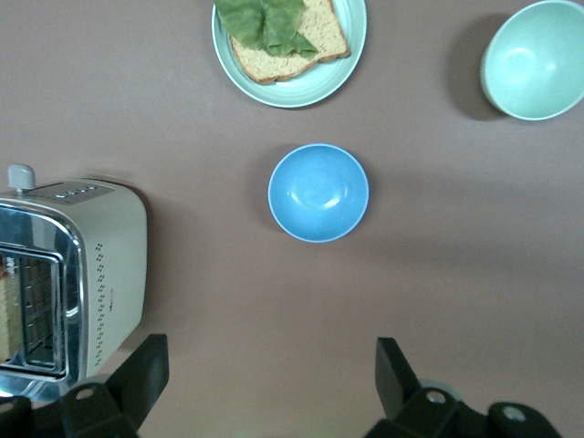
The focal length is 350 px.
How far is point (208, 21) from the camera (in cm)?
47.6
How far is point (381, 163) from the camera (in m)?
0.516
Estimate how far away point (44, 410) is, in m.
0.105
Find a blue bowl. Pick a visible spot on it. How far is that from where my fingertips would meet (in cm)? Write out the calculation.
Where the fingertips would meet: pixel (272, 356), depth: about 16.4 cm
Blue bowl: pixel (319, 186), depth: about 51.7 cm
Forward = object depth - fingertip depth = 51.7 - 16.4 = 35.3 cm
Right of the fingertips: about 4.7 cm
Down from the fingertips: about -11.5 cm
Straight-line distance = sqrt(forward^2 + right^2 + down^2) = sqrt(35.3^2 + 4.7^2 + (-11.5)^2) = 37.4 cm
